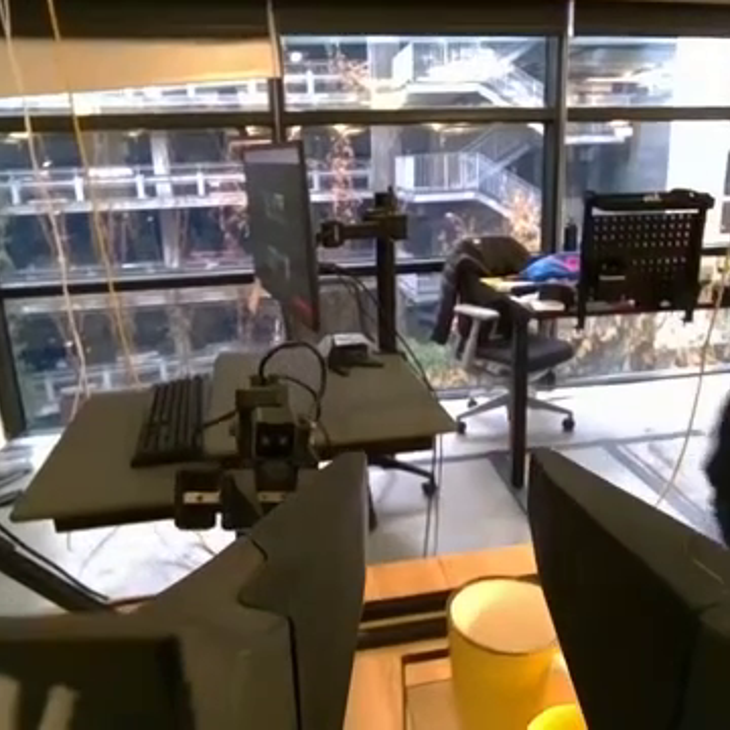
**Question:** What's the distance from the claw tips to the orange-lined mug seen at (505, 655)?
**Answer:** 0.420 m

